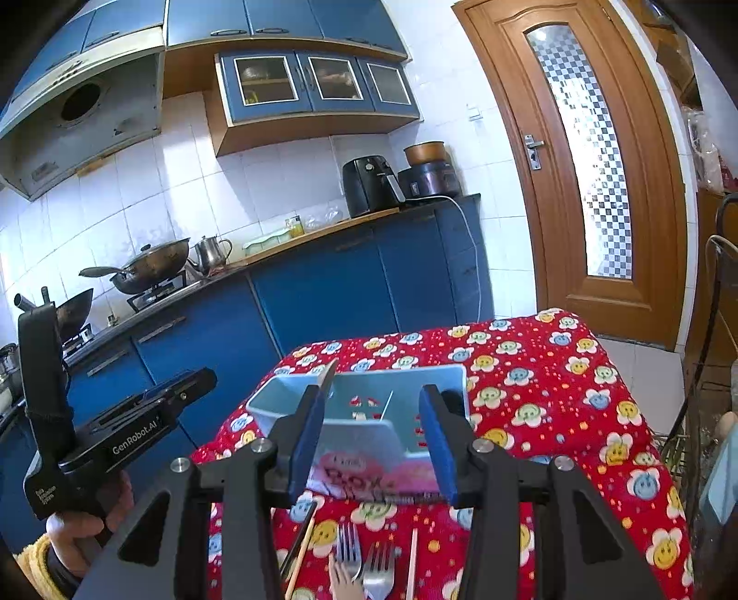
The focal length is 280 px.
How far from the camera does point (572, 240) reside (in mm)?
1064

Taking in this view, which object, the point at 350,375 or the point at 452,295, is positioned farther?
the point at 452,295

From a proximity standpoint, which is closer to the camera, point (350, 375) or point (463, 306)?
point (350, 375)

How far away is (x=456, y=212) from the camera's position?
1.268 metres

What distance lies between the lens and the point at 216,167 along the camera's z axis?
100.7 cm

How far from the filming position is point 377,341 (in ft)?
1.726

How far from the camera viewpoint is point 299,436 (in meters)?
0.083

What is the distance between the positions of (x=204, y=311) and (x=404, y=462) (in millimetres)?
674

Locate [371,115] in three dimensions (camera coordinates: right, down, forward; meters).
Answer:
(0.007, -1.020, 1.136)

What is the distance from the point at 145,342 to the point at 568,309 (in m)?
1.747

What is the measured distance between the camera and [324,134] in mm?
1257

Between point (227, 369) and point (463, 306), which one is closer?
point (227, 369)

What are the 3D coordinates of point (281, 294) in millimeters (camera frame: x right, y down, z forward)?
(-257, -76, 796)

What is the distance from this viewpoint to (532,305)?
1.403 meters

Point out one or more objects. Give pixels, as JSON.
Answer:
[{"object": "light blue utensil box", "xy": [365, 418]}]

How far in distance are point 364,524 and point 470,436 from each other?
189 mm

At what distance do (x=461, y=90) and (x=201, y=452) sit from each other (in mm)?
1755

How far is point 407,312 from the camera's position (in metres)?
1.135
